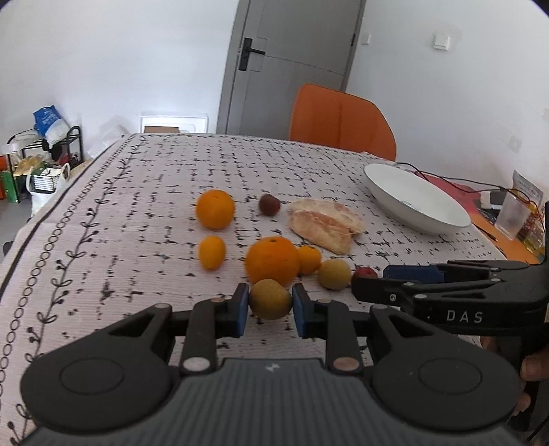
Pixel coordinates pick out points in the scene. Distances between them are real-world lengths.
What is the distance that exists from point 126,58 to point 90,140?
0.62 m

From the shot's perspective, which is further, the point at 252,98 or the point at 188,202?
the point at 252,98

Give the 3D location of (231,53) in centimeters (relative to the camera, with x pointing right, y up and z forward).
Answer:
(-26.1, 112.0, 134.0)

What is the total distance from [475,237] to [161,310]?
498 millimetres

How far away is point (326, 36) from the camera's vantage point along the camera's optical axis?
138.7 centimetres

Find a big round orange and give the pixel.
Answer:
(214, 209)

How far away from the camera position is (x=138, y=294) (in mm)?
158

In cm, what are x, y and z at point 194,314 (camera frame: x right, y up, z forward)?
(-2.9, -3.1, 8.7)

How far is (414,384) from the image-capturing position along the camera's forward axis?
4.6cm

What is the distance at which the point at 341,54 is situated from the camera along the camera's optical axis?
4.866 feet

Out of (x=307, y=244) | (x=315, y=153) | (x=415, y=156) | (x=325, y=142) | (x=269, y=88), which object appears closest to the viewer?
(x=307, y=244)

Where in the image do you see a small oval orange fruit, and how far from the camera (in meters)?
(212, 252), 0.192 meters

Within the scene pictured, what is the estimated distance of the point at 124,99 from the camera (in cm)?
132.5

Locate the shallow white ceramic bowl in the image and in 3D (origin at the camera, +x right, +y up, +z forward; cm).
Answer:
(411, 195), at (25.8, 6.2, 42.1)

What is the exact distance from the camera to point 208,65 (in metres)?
1.36

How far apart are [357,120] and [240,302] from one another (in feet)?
3.14

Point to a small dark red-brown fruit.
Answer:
[269, 204]

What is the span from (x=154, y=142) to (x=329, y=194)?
1.077 feet

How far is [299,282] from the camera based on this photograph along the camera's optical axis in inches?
8.09

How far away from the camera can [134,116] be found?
1.42 m

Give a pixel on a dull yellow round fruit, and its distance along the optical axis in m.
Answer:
(334,274), 0.196 m

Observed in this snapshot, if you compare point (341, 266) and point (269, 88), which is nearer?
point (341, 266)

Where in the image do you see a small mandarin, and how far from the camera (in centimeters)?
(308, 259), 20.7 centimeters
